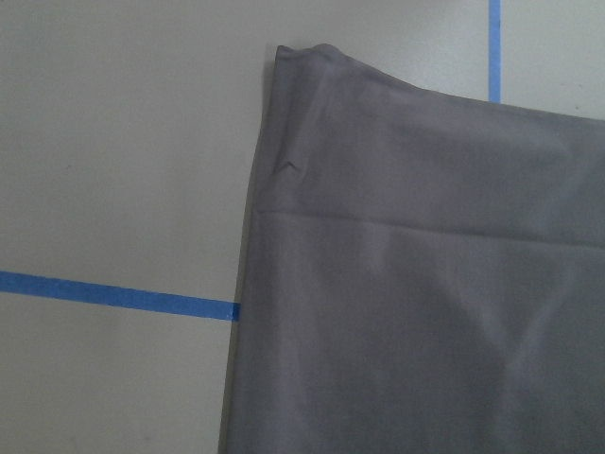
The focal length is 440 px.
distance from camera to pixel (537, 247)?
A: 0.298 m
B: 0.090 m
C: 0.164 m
A

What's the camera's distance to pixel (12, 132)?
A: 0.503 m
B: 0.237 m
B

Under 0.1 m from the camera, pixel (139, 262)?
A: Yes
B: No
B

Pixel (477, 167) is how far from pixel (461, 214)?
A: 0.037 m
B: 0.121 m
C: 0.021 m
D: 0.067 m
A

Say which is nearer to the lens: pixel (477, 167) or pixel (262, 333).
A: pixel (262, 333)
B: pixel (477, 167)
A

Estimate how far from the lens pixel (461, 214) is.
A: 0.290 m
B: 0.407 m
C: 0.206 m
A

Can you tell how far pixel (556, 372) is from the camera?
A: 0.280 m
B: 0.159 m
A

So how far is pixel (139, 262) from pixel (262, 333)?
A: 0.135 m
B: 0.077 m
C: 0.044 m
B

